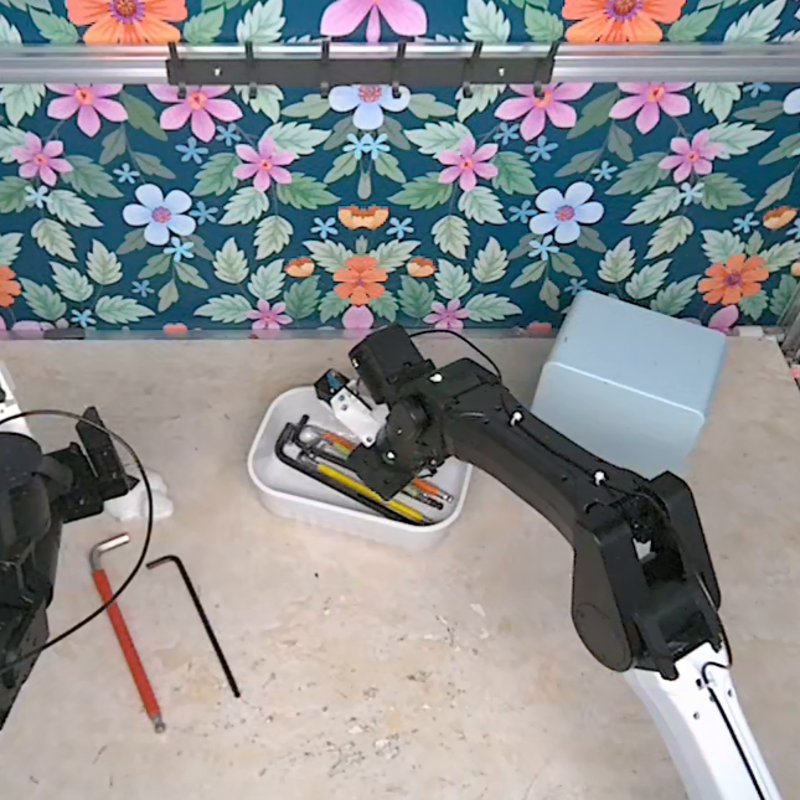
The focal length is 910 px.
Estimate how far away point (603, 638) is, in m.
0.67
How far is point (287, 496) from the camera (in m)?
0.98
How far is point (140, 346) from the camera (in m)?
1.23
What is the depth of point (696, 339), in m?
1.01
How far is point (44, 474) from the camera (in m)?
0.58
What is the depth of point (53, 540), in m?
0.65
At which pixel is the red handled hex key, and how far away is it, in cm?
(99, 577), 100.0 cm
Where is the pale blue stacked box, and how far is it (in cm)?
(641, 385), 95.7 cm
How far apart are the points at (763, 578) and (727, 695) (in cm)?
38.1
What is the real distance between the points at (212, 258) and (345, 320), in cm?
20.3
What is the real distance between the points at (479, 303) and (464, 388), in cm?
46.1
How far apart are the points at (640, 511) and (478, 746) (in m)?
0.33
